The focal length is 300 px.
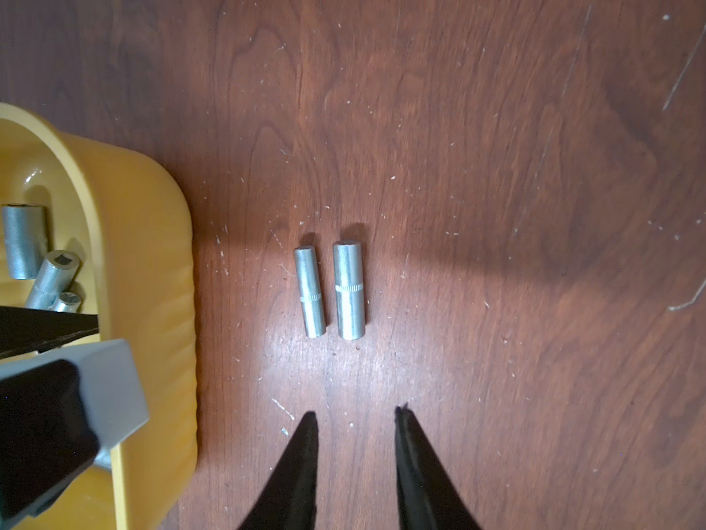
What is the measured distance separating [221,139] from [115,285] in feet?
0.288

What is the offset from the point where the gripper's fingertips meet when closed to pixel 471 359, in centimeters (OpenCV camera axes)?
(5.7, -0.4, 5.7)

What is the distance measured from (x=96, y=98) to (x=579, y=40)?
0.260 meters

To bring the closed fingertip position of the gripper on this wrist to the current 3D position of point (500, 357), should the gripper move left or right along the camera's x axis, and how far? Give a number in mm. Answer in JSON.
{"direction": "right", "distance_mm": 71}

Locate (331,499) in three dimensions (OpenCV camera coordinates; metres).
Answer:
(-0.013, 0.141, 0.193)

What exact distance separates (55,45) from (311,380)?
0.815 feet

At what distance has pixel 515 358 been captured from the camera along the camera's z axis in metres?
0.146

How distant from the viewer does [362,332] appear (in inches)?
6.15

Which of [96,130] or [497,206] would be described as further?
[96,130]

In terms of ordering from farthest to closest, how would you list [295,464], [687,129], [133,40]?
[133,40], [687,129], [295,464]

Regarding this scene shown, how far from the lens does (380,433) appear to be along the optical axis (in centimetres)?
17.5

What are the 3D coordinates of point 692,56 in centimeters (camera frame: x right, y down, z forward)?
(13.1, -7.5, 10.8)

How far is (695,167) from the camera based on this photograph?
114 millimetres

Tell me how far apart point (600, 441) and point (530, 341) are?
0.190ft

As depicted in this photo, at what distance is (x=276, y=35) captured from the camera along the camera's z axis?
15.1 centimetres

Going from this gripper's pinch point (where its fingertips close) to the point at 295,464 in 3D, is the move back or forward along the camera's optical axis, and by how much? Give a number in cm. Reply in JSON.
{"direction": "back", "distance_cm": 2.3}

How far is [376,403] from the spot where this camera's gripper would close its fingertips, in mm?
81

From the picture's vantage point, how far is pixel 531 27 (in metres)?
0.121

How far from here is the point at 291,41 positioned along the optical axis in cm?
14.9

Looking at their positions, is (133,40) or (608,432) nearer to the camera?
(608,432)

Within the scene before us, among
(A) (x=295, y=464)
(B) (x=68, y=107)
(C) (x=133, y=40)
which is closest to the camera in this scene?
(A) (x=295, y=464)

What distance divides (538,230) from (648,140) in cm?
5.1

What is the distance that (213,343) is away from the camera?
7.74 inches

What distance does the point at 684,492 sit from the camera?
136 millimetres

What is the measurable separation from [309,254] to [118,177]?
0.090 metres

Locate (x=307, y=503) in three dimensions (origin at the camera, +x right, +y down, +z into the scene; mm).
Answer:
(-12, 59, 80)

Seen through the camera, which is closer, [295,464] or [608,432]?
[295,464]
